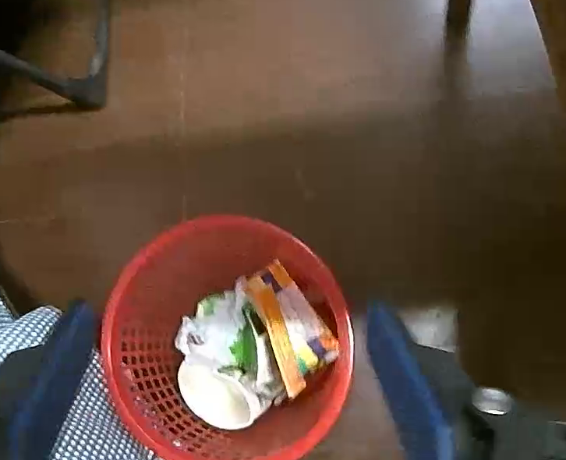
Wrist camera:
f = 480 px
Can you tell how far the black folding stand at 85,91 is from the camera (mm)? No need to be exact. Number only.
609
What is the depth value of pixel 436,153 (mm)? No need to be exact. Number only.
534
Which one is deeper in the image, pixel 184,240 or pixel 54,166?
pixel 54,166
Estimate the true distance between the black folding stand at 85,91 and pixel 184,240. (in mm) No need to be exact. Number only.
355
Tell me the distance between the camera and pixel 39,94. (in mm) No need to be exact. Number only.
677
how far is pixel 277,175 from pixel 39,94 in real life
(in mm) No need to be exact. Number only.
423
Verify: pixel 162,327 has smaller depth from the camera than pixel 277,175. Answer yes or no.
yes
